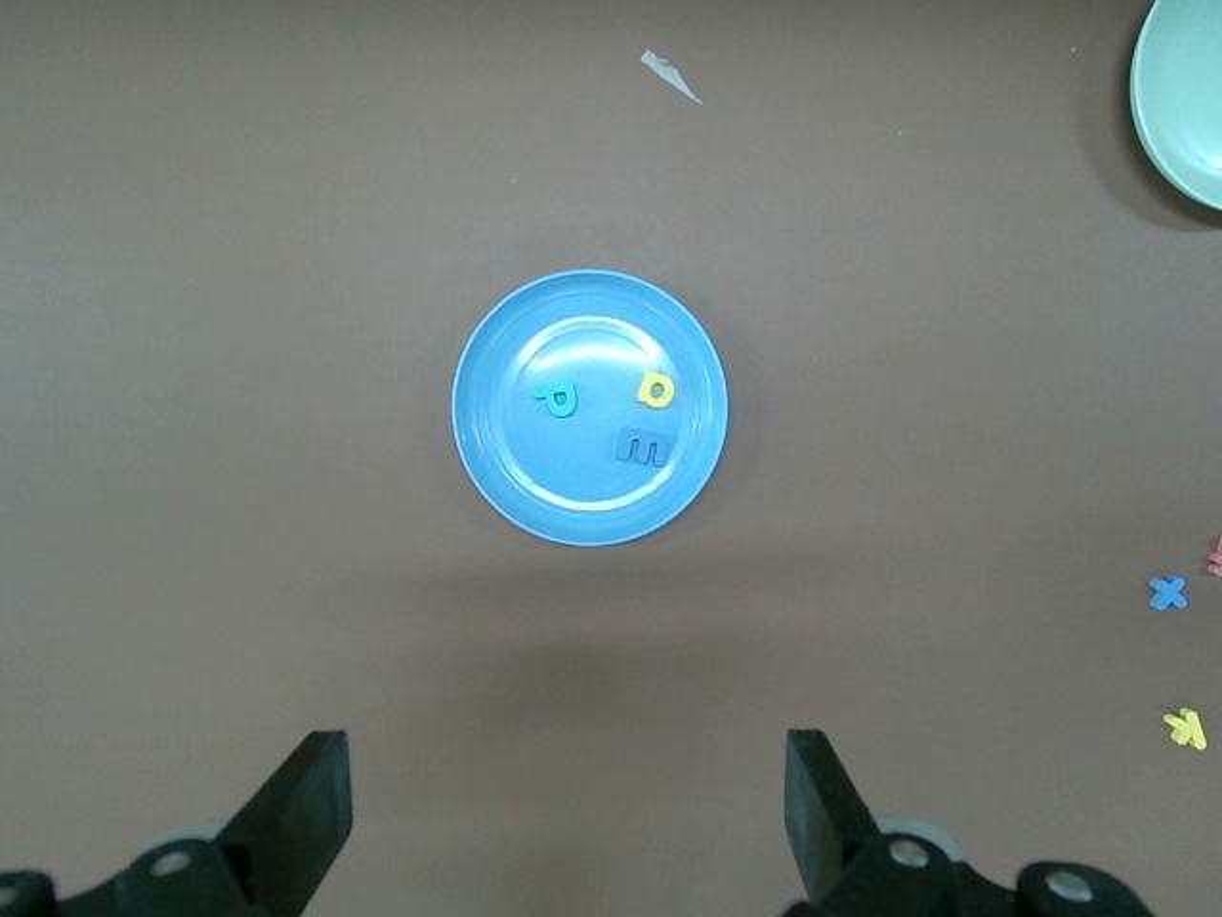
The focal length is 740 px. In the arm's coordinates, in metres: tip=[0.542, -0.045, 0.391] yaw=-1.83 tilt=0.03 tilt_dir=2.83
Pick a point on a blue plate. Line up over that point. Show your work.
Blue plate: at (573, 493)
Going straight down, the gripper lands at: (604, 487)
Offset right in the image ≈ -0.024 m
Offset up in the image ≈ -0.004 m
Image right, in the arm's axes = (cos(yaw), sin(yaw)) = (cos(-1.83), sin(-1.83)) = (-0.256, -0.967)
Image up, in the arm's axes = (-sin(yaw), cos(yaw)) = (0.967, -0.256)
Move = offset right × image right + offset up × image up = -0.024 × (-0.256, -0.967) + (-0.004) × (0.967, -0.256) = (0.002, 0.024) m
Target = tip + move = (0.542, -0.045) + (0.002, 0.024) = (0.544, -0.021) m
Distance to move = √(0.002² + 0.024²) = 0.024 m
Lined up already (within 0.02 m)? 0.024 ≥ 0.02, so no
